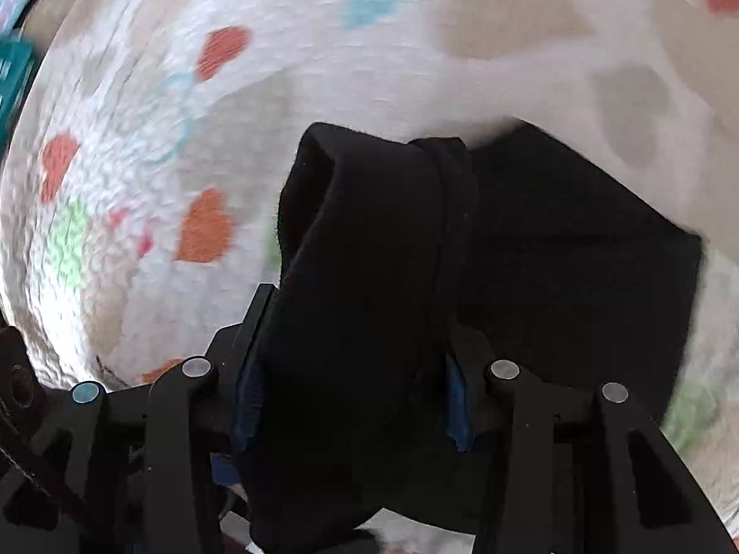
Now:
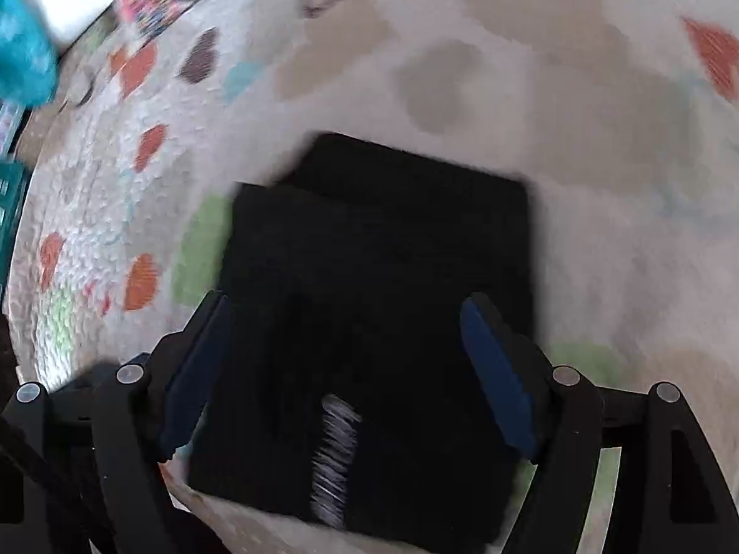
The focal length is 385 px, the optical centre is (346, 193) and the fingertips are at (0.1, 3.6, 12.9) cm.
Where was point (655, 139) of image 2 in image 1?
out of view
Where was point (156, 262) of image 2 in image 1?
[232, 206]
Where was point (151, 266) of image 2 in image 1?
[223, 210]
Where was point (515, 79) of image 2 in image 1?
[695, 133]
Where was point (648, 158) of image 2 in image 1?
out of view
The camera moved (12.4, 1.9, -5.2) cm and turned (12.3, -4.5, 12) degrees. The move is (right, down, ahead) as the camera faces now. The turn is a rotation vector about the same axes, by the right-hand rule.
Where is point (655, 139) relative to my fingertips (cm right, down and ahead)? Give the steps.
In image 1: out of view, so can't triangulate
Depth by eye ≈ 16.1 cm
Right of the camera ≈ 17.2 cm
Down from the camera ≈ -3.0 cm
From the fingertips = (right, down, depth) − fingertips = (17.2, -3.0, 16.1) − (0.1, 3.6, 12.9) = (17.1, -6.6, 3.2) cm
Between the fingers? no
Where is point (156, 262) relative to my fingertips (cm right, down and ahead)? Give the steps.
In image 1: (232, 206)
Lens distortion: too large to triangulate
Depth by eye ≈ 32.0 cm
Right of the camera ≈ -17.5 cm
Down from the camera ≈ 6.3 cm
From the fingertips = (right, down, depth) − fingertips = (-17.5, 6.3, 32.0) − (0.1, 3.6, 12.9) = (-17.6, 2.7, 19.1) cm
Between the fingers? no
